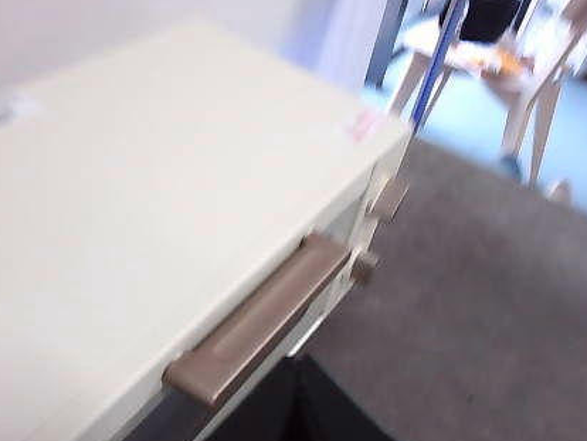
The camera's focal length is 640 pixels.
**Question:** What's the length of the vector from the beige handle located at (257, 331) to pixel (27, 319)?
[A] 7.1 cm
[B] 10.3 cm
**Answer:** B

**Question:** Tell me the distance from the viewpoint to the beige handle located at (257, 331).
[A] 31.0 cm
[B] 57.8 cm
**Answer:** A

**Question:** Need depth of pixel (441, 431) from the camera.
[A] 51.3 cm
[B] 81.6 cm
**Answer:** A

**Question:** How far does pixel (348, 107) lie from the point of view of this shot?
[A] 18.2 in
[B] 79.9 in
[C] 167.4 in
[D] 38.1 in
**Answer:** A

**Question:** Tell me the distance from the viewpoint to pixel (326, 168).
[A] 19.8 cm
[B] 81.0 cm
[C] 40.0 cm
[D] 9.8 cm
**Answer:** C

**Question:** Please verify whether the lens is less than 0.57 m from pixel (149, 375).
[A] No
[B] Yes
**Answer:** B

